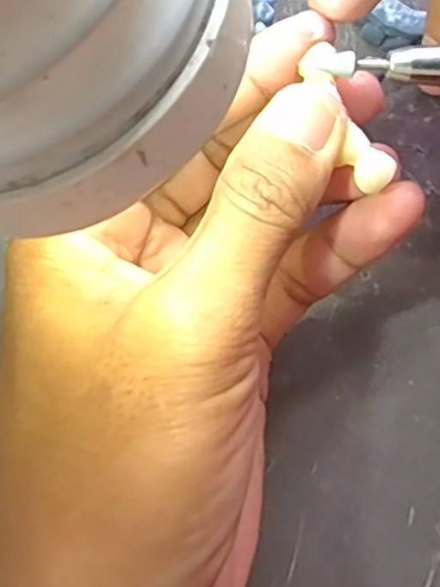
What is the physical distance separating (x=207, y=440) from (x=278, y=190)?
0.158 feet

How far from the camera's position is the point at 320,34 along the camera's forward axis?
0.466 feet

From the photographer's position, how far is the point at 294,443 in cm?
19.4

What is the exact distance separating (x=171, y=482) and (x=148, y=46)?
0.074 metres

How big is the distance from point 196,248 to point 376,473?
0.101 metres

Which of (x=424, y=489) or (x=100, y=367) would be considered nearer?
(x=100, y=367)

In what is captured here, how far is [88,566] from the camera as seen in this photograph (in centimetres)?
11.6

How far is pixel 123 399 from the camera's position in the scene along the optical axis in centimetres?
11.8

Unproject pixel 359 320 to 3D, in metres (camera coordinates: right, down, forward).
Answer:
(0.040, 0.006, 0.202)

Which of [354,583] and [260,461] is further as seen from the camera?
[354,583]

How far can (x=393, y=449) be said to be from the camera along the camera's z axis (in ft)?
0.648

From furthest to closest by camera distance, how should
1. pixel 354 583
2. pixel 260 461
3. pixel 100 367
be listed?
pixel 354 583 > pixel 260 461 > pixel 100 367

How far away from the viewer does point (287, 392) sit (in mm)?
196

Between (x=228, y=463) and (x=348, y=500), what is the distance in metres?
0.082

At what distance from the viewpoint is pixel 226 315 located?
122mm

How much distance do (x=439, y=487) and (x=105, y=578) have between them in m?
0.113

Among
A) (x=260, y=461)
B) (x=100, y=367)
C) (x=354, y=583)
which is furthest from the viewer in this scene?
(x=354, y=583)

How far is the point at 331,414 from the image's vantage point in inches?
7.77

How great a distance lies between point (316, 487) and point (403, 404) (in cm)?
3.4

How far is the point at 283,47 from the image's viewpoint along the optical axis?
0.458 feet

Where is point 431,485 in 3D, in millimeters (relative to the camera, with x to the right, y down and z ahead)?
(56, 49, 198)

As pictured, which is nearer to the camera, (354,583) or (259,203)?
(259,203)

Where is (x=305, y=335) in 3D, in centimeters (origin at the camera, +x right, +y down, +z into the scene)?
(2.4, 1.0, 19.9)
